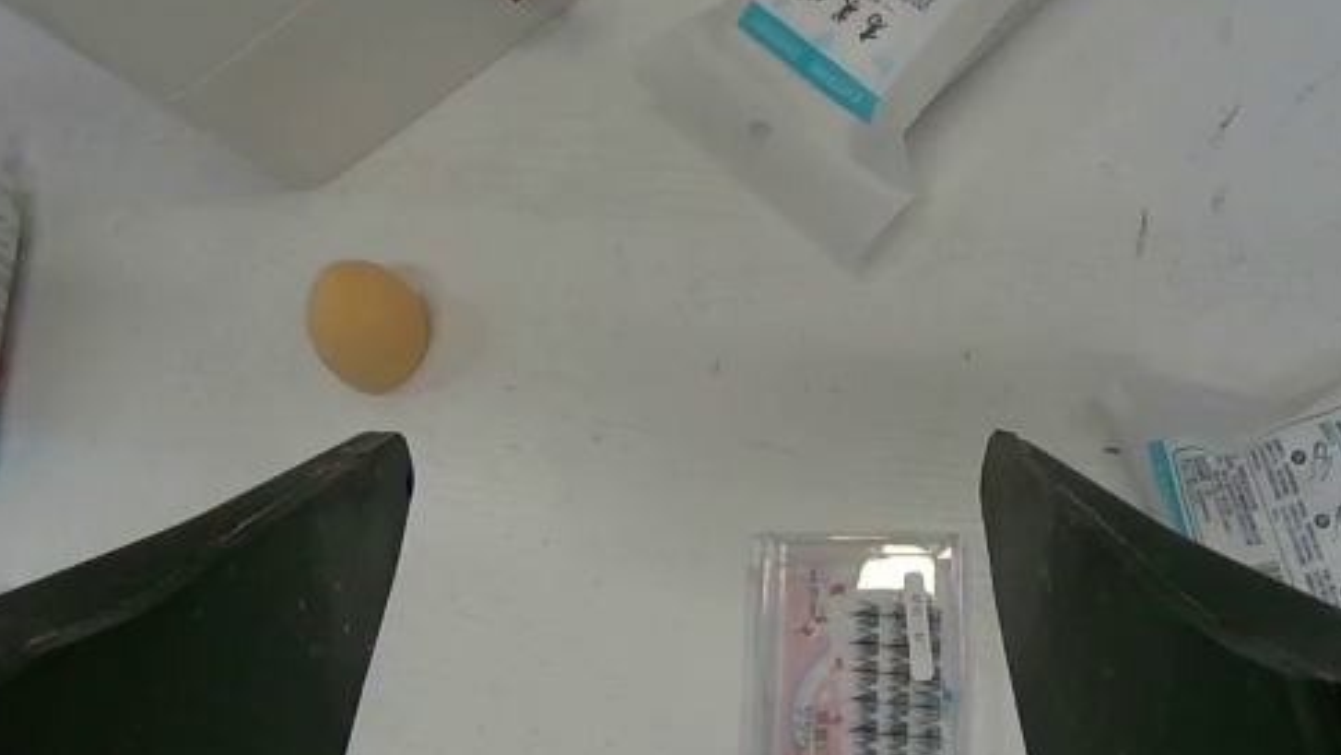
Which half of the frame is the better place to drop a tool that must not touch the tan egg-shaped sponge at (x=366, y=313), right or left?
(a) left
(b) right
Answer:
(b)
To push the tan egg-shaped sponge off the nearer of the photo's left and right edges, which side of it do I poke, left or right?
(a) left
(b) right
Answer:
(b)
